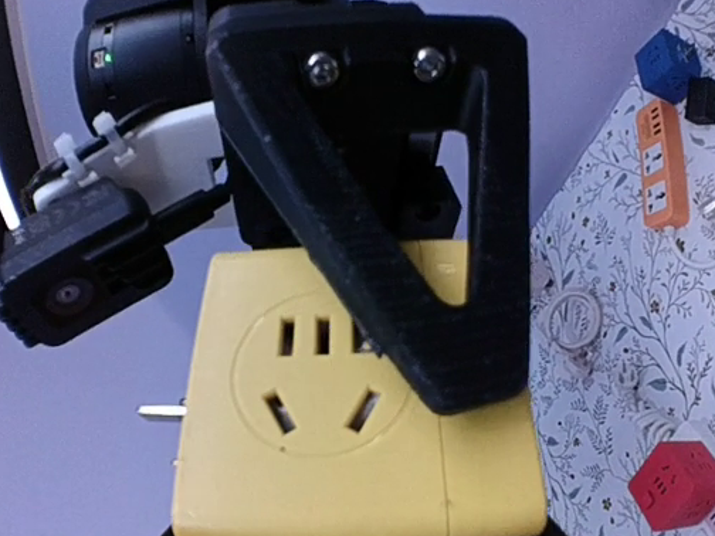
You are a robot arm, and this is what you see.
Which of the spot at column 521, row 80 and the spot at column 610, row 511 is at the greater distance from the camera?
spot at column 610, row 511
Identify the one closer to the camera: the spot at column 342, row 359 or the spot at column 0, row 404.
spot at column 342, row 359
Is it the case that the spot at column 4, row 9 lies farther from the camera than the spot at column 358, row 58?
yes
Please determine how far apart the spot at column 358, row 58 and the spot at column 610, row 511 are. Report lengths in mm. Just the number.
591
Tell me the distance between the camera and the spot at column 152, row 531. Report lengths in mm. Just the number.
556
